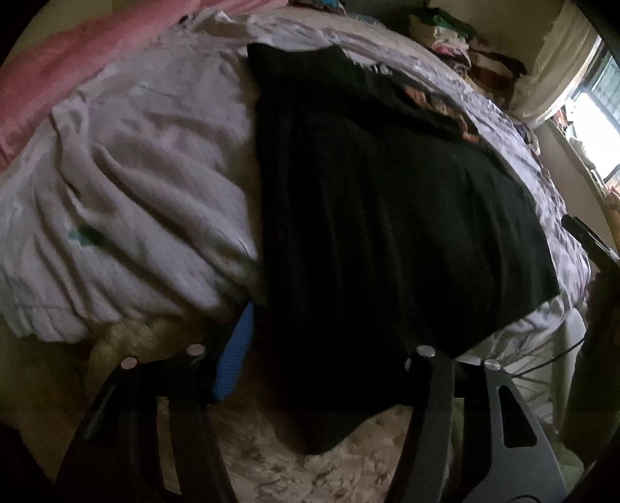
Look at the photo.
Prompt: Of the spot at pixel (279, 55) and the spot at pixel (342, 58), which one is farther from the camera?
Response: the spot at pixel (342, 58)

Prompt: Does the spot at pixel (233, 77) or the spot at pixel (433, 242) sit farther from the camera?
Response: the spot at pixel (233, 77)

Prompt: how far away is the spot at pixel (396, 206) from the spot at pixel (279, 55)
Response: about 26.5 cm

